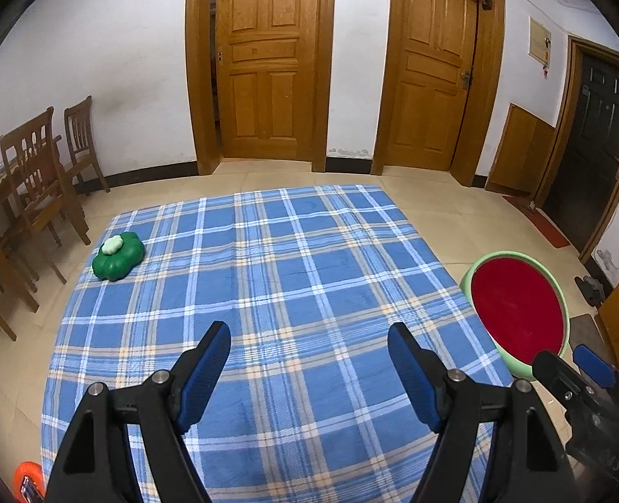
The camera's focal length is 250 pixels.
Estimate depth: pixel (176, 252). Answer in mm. 335
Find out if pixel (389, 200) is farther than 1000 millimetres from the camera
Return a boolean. false
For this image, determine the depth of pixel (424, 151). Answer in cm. 197.4
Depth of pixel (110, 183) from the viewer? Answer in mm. 1752
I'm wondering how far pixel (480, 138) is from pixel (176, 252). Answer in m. 2.282
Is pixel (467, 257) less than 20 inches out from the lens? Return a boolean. false
